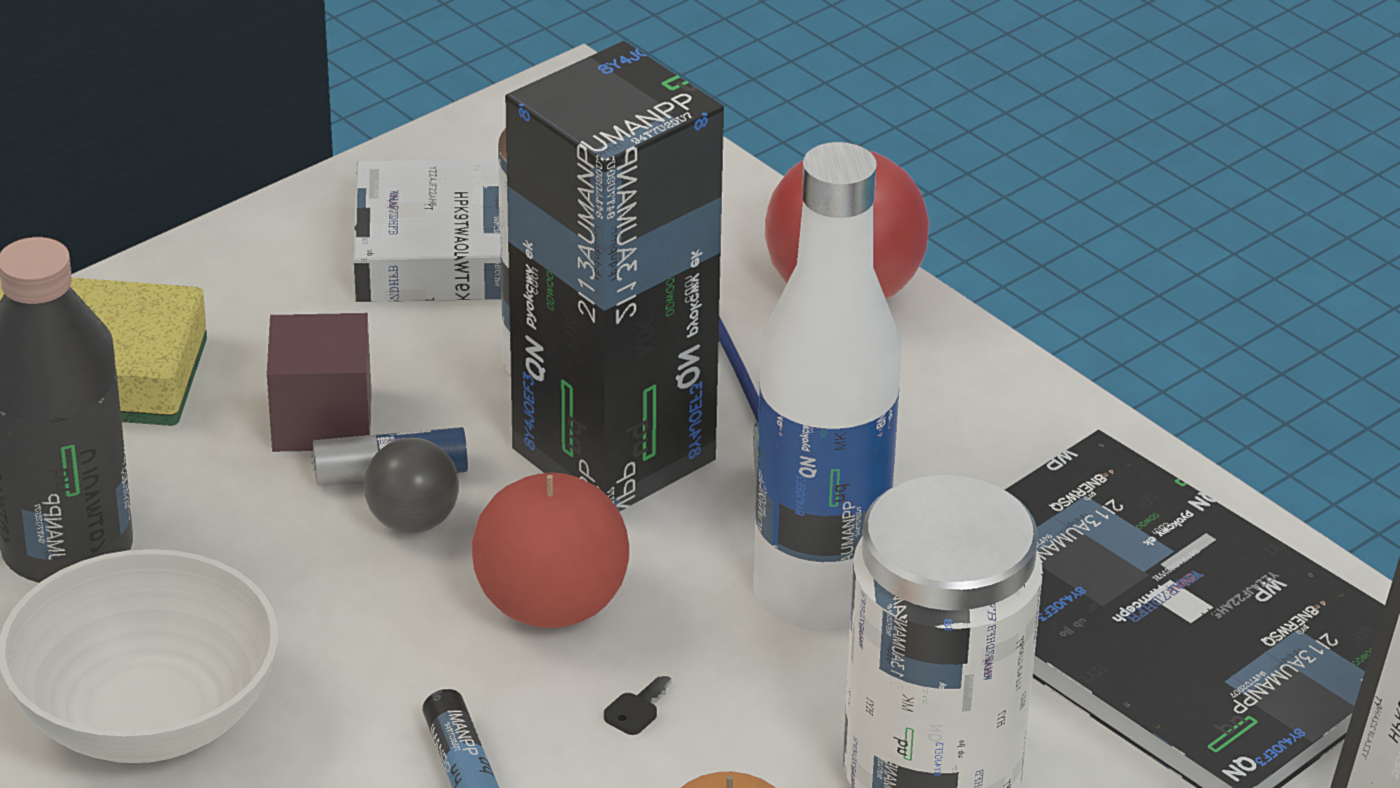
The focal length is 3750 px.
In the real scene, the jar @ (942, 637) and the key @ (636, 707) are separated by 0.6 feet, point to point.
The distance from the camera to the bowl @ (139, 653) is 5.4 feet.
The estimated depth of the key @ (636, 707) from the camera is 5.3 feet.
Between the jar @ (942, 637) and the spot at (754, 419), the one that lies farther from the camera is the spot at (754, 419).
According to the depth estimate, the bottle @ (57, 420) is 5.3 feet from the camera.
